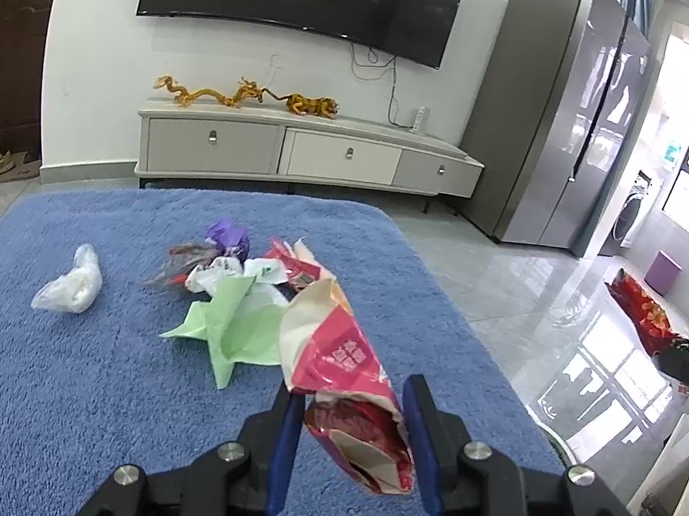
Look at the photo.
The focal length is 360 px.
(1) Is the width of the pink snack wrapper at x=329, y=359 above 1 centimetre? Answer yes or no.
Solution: Yes.
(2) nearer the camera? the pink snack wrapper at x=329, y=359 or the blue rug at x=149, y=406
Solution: pink snack wrapper
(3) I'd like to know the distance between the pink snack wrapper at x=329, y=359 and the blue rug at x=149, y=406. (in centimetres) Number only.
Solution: 17.6
